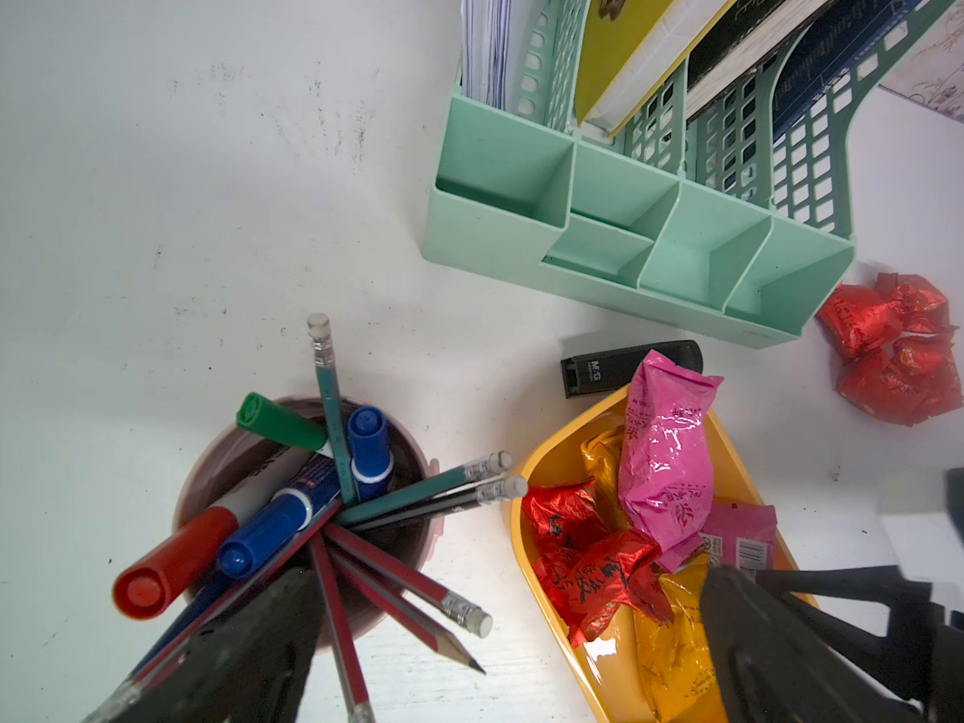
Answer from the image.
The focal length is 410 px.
**Could you estimate how far the pen cup is from the fingertips of the gripper? [m] Digits only.**
0.142

